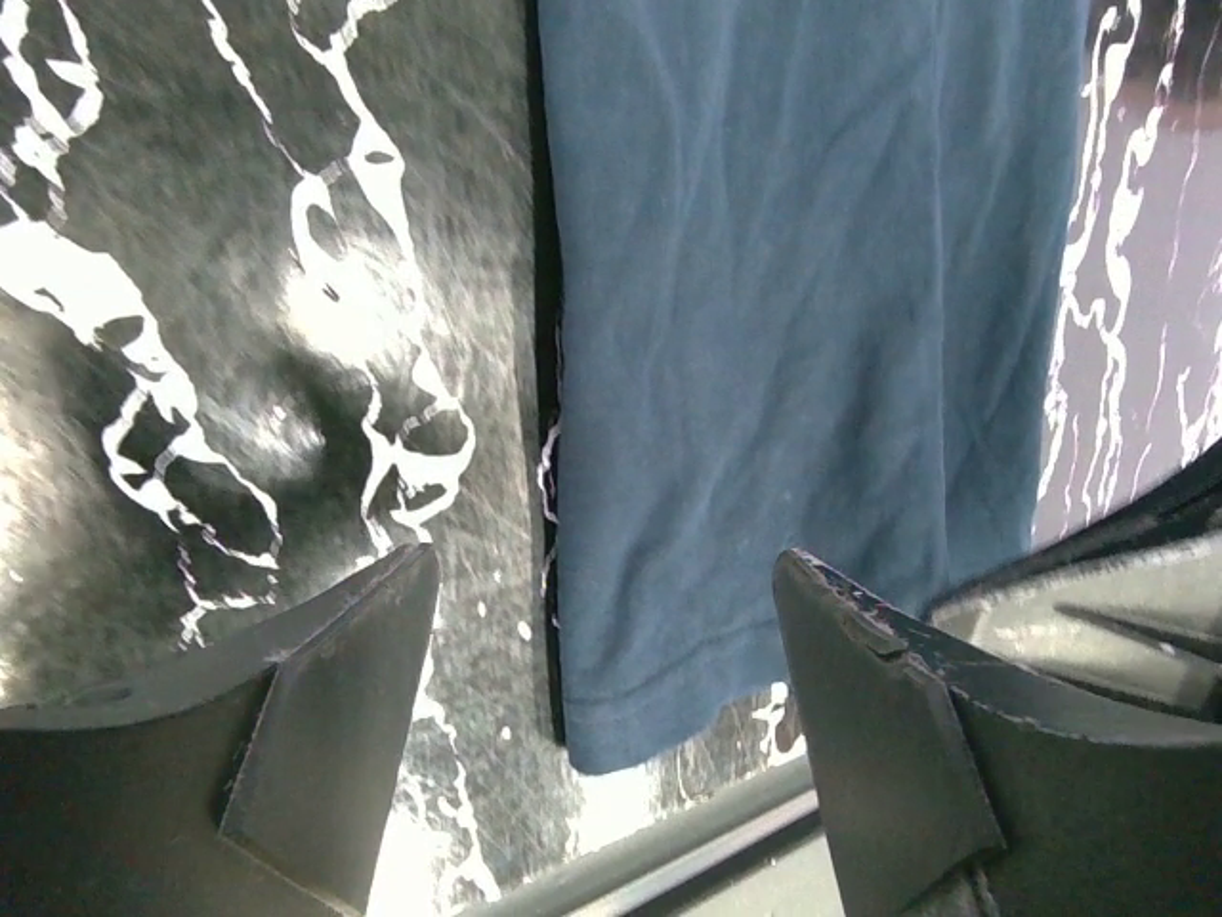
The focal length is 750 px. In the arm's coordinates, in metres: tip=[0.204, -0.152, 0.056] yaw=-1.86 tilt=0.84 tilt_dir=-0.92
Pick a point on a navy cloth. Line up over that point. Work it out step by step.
Navy cloth: at (812, 191)
Spot straight below the gripper: (500, 504)
Gap right in the image ≈ 0.101 m
Gap up in the image ≈ 0.083 m
Image right, in the arm's axes = (cos(yaw), sin(yaw)) = (cos(-1.86), sin(-1.86)) = (-0.285, -0.958)
Image up, in the arm's axes = (-sin(yaw), cos(yaw)) = (0.958, -0.285)
Move = gap right × image right + gap up × image up = 0.101 × (-0.285, -0.958) + 0.083 × (0.958, -0.285) = (0.051, -0.120) m
New position = tip + move = (0.204, -0.152) + (0.051, -0.120) = (0.255, -0.272) m
Distance to move = √(0.051² + (-0.120)²) = 0.130 m
Lined up to begin with (within 0.02 m)? 0.130 ≥ 0.02, so no
